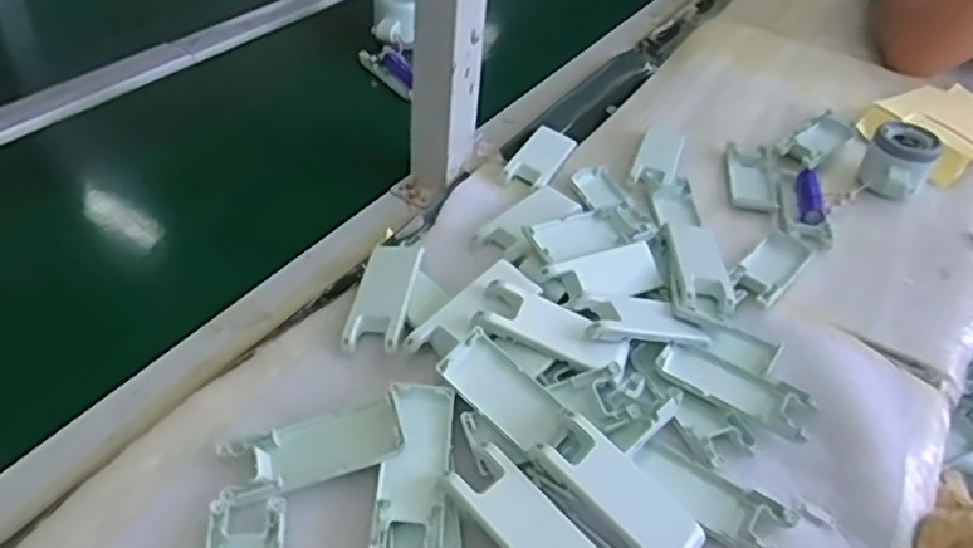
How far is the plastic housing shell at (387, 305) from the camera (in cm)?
52.9
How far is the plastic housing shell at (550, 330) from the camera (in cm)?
50.1
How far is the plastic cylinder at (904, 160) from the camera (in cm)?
69.9
